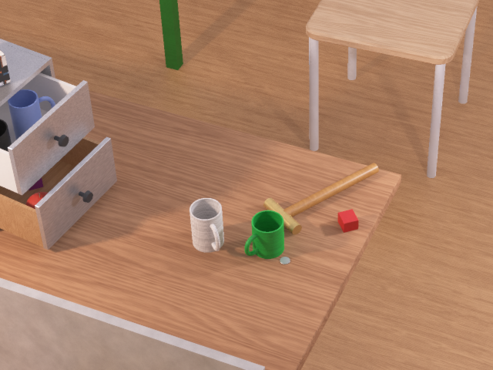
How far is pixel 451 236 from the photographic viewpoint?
361.2 centimetres

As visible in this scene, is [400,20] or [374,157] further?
[374,157]

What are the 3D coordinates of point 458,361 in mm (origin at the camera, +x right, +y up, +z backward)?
(558, -465, -3272)

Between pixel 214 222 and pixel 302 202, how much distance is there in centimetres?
23.6

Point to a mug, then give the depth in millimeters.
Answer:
(25, 110), 2728 millimeters

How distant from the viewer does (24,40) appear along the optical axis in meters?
4.403

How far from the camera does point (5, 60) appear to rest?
2.689 m

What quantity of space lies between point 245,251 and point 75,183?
1.347 ft

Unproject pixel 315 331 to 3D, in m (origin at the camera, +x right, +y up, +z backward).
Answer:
(0.142, -0.301, -2.570)

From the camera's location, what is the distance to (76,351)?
245.8 centimetres

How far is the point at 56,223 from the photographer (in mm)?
2748

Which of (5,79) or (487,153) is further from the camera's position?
(487,153)

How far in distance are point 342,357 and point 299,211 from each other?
64.2 cm

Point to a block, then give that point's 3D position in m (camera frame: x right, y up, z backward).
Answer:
[347, 220], at (0.225, -0.079, -2.762)

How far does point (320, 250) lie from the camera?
2.740m

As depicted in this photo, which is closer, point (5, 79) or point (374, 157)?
point (5, 79)

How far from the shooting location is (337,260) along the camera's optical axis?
271.4 centimetres

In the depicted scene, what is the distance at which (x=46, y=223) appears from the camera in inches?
106.81

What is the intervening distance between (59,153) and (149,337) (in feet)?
1.968
